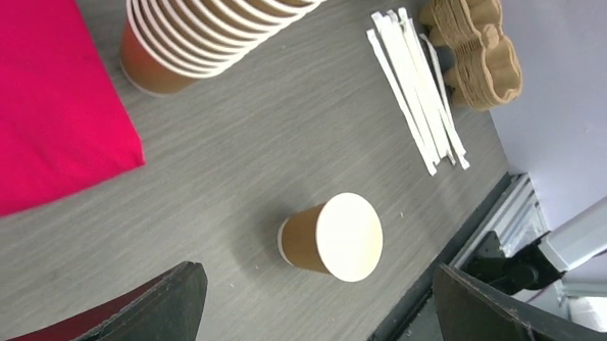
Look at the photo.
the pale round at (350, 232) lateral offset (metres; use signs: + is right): +0.028
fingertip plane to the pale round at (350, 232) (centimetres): 16.7
